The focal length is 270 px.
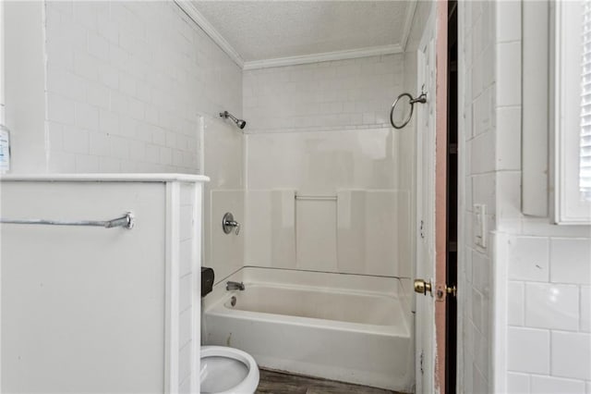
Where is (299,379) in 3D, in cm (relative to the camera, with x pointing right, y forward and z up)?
(3, 177, -121)

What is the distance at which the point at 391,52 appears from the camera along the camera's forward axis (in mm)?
2309

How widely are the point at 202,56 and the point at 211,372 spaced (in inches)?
82.6

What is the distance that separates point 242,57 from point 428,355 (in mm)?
2639

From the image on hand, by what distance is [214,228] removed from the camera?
2143 millimetres

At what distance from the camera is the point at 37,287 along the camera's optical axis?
0.84 metres

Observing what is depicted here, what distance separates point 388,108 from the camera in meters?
2.36

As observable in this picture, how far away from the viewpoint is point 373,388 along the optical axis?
5.57ft

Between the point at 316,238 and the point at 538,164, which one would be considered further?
the point at 316,238

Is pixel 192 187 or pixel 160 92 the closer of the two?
pixel 192 187

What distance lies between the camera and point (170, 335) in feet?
2.38

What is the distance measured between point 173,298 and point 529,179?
0.98m

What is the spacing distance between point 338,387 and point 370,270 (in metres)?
0.96

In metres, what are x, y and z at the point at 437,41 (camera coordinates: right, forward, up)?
(0.44, 0.82, 0.48)

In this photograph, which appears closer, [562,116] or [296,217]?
[562,116]

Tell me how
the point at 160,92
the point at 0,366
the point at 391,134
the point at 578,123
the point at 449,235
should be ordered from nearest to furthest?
the point at 578,123, the point at 0,366, the point at 449,235, the point at 160,92, the point at 391,134

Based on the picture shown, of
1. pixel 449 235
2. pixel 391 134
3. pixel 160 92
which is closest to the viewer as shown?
pixel 449 235

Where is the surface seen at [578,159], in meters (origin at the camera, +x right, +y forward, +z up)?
(0.65, 0.61, 0.09)

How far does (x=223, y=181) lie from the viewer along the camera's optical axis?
228 cm

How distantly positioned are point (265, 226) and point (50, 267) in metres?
1.85

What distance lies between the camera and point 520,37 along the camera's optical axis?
68cm

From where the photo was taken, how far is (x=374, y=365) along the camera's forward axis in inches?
66.4
